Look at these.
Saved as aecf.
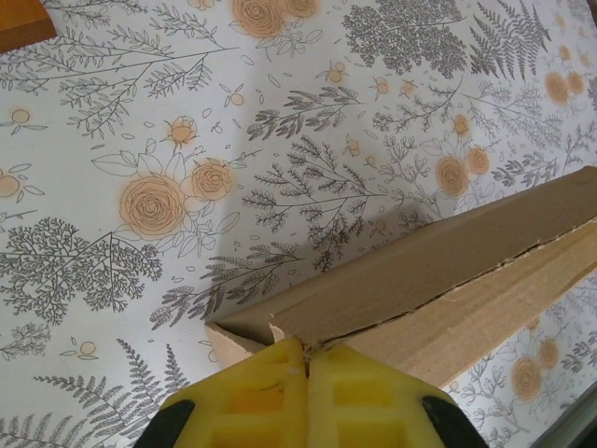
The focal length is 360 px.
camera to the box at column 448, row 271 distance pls 129 mm
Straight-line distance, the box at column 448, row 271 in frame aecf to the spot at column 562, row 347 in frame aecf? 336 mm
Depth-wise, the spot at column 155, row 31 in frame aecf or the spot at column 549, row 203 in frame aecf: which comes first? the spot at column 549, row 203 in frame aecf
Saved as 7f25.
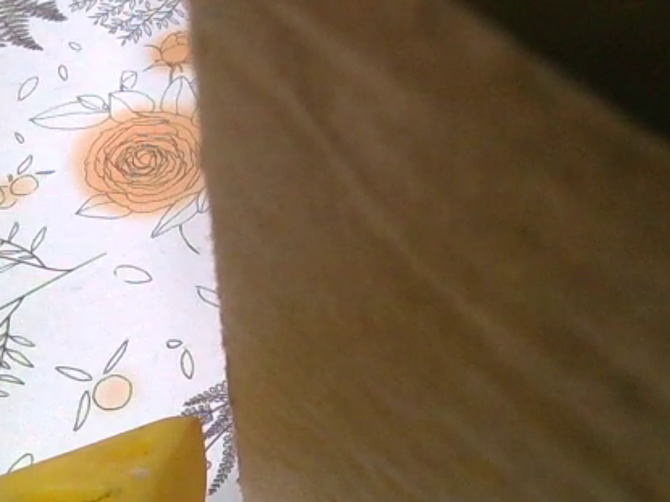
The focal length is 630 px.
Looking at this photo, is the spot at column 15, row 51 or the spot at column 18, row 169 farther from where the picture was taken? the spot at column 15, row 51
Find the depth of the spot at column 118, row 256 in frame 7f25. 175 mm
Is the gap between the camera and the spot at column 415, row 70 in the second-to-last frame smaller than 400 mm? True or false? true
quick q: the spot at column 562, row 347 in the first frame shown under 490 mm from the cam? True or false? true
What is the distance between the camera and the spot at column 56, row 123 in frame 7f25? 203 mm
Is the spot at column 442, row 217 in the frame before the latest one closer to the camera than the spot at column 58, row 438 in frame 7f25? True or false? false
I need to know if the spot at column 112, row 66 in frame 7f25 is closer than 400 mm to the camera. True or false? true
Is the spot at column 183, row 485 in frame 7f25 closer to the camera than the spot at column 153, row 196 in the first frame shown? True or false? true
